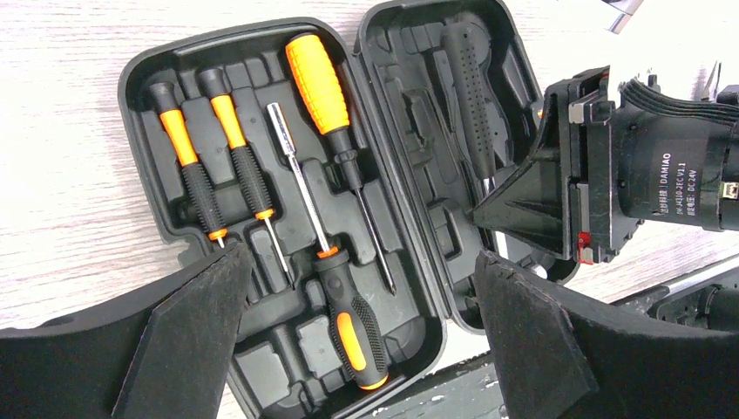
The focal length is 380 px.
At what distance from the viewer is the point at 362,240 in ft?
0.846

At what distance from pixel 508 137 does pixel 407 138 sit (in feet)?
0.350

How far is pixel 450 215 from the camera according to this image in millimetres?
285

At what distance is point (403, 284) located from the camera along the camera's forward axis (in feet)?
0.909

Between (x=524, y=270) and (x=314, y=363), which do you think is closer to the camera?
(x=524, y=270)

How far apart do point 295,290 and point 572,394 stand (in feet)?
0.645

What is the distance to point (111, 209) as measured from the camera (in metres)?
0.225

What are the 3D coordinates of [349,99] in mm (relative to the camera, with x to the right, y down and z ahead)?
(-14, -76, 256)

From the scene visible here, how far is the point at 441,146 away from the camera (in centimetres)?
30.2

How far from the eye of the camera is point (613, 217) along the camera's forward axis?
0.186 meters

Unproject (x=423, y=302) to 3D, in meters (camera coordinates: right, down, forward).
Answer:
(0.039, 0.067, 0.274)

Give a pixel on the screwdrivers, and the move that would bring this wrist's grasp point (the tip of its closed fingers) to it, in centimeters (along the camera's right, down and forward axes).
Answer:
(318,83), offset (-2.9, -9.9, 9.1)

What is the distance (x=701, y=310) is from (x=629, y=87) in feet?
1.251

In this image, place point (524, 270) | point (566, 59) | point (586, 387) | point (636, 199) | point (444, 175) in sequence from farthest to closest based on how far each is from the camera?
point (566, 59) → point (444, 175) → point (636, 199) → point (524, 270) → point (586, 387)

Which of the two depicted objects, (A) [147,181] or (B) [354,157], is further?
(B) [354,157]

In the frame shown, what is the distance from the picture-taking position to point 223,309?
0.391 feet

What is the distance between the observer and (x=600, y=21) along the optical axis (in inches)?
15.49

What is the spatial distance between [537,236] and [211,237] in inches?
7.99
